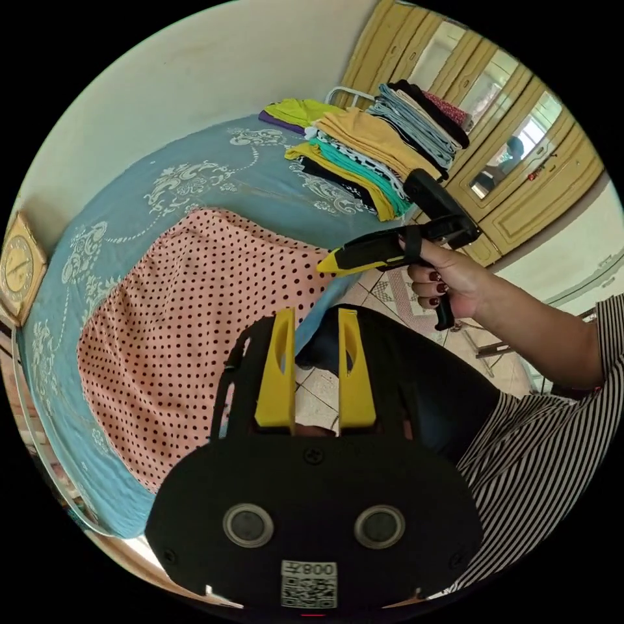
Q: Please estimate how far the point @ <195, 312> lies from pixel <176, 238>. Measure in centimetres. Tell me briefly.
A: Straight-line distance, the point @ <195, 312> to pixel <176, 238>: 14.6 cm.
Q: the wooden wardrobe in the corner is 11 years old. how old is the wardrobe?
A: the wardrobe is 11 years old.
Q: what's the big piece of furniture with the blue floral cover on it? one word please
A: bed
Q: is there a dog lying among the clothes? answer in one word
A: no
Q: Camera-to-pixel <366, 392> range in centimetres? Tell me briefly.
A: The picture puts pixel <366, 392> at a depth of 7.1 cm.
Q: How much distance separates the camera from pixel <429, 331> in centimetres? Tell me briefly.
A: The camera is separated from pixel <429, 331> by 87.0 cm.
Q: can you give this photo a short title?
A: folding laundry with hand-held grippers
